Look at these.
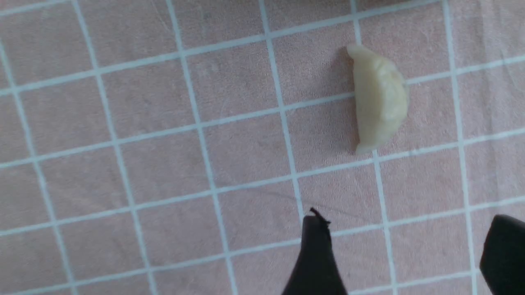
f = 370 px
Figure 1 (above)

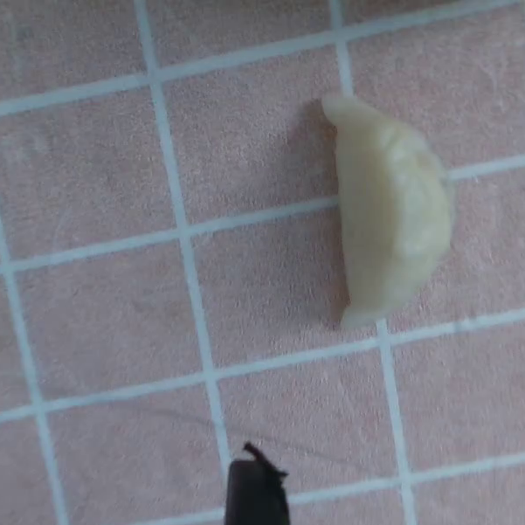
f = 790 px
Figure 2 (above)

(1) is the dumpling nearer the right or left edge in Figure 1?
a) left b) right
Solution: b
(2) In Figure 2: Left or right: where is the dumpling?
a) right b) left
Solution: a
